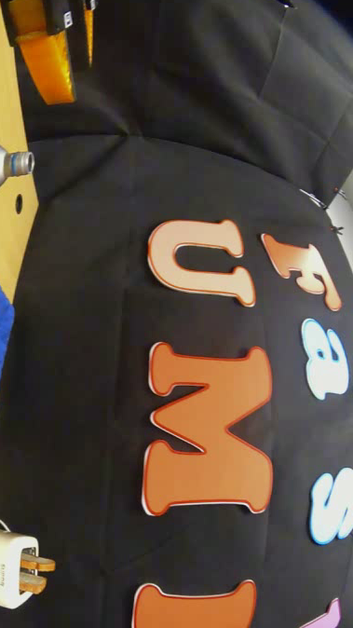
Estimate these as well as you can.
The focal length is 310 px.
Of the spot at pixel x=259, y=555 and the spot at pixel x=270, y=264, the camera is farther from the spot at pixel x=270, y=264.
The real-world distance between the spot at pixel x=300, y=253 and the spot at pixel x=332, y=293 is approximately 7.9 inches.
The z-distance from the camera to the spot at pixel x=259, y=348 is 29.6 inches.
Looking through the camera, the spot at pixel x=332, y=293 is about 39.1 inches away.
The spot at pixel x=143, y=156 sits 37.6 inches from the camera.
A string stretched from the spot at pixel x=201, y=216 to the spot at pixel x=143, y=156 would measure 12.7 inches.
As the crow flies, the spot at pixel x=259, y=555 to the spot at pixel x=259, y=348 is 19.8 inches.
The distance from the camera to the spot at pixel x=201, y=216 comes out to 36.7 inches.
